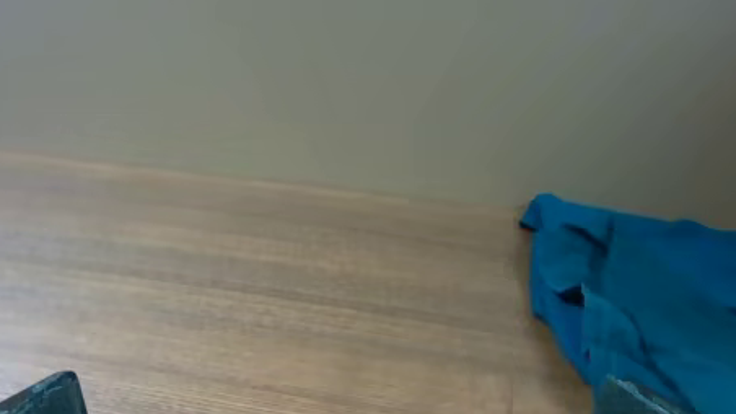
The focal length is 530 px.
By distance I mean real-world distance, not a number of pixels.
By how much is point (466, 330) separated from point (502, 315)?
0.127 feet

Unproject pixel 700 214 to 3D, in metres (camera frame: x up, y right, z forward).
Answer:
(-0.008, 0.377, 0.606)

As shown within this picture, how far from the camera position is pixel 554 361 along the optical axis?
38.8 cm

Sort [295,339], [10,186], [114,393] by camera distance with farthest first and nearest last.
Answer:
[10,186], [295,339], [114,393]

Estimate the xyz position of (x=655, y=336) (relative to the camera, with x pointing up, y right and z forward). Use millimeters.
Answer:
(-87, 192, 357)

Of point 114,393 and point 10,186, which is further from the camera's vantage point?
point 10,186

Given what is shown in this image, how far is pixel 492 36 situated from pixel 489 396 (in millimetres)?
360

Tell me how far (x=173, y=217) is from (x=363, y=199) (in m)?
0.211

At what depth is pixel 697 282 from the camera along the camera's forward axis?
1.444ft

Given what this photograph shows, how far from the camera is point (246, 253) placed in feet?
1.601

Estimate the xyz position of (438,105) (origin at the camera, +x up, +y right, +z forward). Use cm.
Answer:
(11.2, 7.7, 58.3)

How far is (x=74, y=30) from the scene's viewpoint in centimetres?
58.6

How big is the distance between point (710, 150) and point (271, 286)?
0.484m

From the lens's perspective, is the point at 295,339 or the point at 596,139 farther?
the point at 596,139

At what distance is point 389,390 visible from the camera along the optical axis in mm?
349

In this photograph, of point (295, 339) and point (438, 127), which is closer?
point (295, 339)

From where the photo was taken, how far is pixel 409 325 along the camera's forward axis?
41.2cm

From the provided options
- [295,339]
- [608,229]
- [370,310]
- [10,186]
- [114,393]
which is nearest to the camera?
[114,393]

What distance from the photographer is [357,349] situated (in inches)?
15.01

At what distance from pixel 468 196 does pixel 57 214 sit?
17.61 inches

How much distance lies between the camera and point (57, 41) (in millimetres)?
594

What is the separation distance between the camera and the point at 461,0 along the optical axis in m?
0.531

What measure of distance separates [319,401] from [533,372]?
15.3cm
